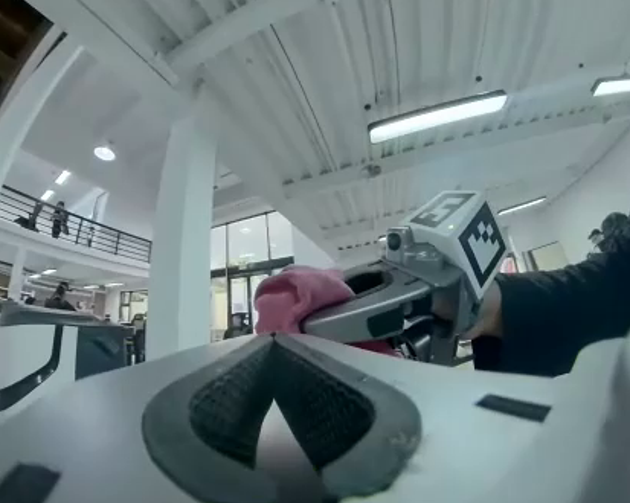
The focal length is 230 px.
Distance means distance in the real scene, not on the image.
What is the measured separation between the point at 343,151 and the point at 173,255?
2.014m

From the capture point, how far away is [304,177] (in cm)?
271.2

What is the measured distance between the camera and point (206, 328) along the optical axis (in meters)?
1.039

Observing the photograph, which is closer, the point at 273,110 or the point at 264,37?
the point at 264,37

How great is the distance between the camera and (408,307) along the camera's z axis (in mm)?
177

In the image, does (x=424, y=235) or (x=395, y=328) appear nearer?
(x=395, y=328)

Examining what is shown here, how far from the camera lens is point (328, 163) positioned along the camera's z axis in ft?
8.226

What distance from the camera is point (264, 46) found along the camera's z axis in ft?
3.635

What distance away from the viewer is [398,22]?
105.5 cm

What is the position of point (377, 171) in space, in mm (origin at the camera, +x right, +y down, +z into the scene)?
(601, -731, 2081)

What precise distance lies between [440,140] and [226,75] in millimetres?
2305

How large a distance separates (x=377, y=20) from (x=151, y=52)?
1390 mm

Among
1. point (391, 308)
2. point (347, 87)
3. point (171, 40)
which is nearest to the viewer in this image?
point (391, 308)

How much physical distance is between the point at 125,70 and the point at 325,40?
1.267m

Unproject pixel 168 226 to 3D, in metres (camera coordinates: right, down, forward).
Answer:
(-0.741, -0.115, 1.019)

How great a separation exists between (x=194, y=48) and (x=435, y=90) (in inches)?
75.29

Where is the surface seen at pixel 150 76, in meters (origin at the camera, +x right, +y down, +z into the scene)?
(-0.921, -1.003, 0.881)

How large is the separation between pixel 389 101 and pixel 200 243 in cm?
187.5

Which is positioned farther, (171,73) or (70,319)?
(171,73)

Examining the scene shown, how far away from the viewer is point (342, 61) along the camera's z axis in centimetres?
131.8

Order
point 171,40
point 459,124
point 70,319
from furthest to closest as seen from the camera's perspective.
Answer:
point 459,124, point 171,40, point 70,319

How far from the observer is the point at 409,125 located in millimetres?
1584

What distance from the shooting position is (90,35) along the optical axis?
503mm
